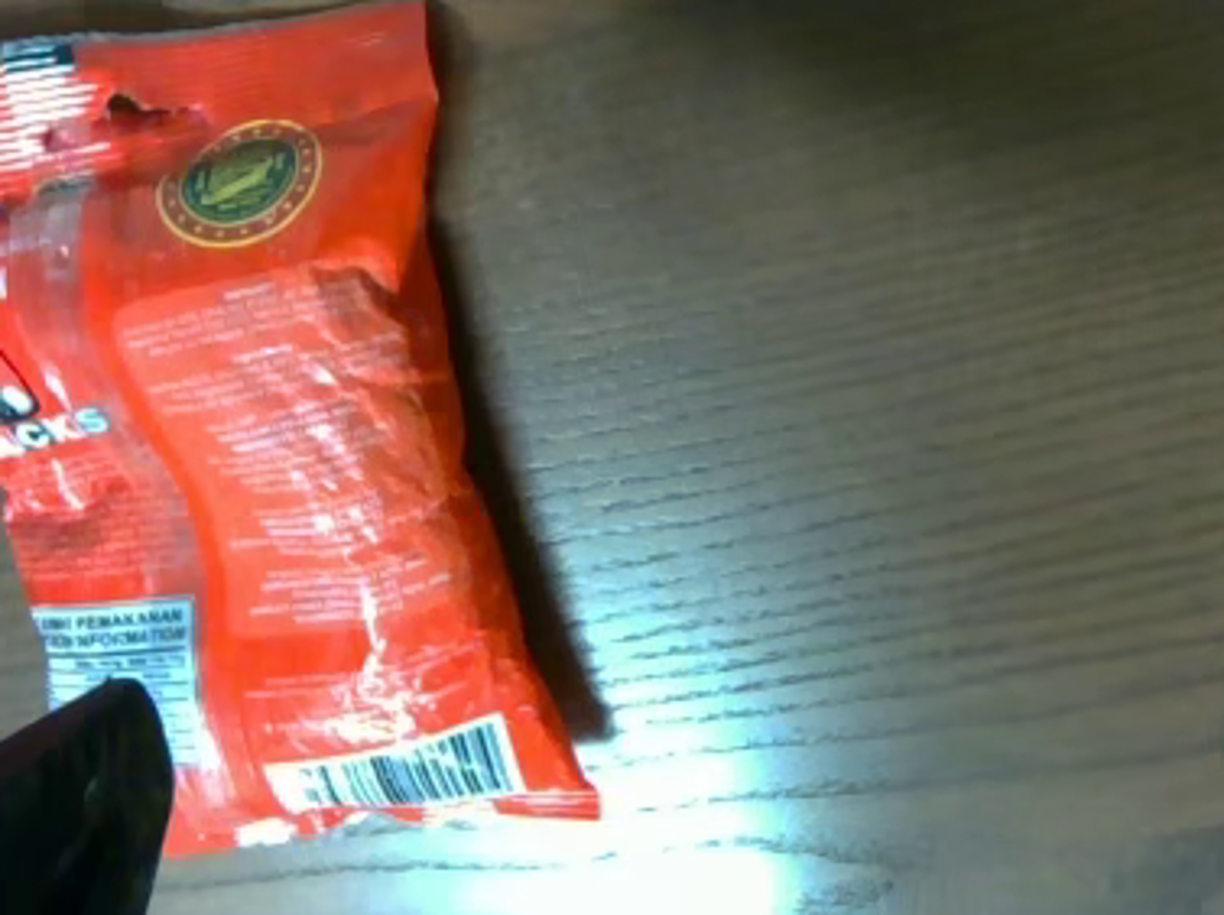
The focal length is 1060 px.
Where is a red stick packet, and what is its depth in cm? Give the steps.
Position in the image: (131, 199)
Endpoints: (98, 37), (272, 843)
Span in the image = √((272 − 98)² + (843 − 37)²) = 825 px
True span ≈ 15.2 cm
Distance from the camera = focal length × true span / span in the image = 1060 × 15.2 / 825 = 19.5 cm
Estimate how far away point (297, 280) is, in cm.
17.5
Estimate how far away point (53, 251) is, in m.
0.179
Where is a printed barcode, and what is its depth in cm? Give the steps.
Position in the image: (446, 767)
Endpoints: (285, 804), (510, 752)
Span in the image = √((510 − 285)² + (804 − 752)²) = 231 px
True span ≈ 4.2 cm
Distance from the camera = focal length × true span / span in the image = 1060 × 4.2 / 231 = 19.3 cm
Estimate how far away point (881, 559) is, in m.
0.212
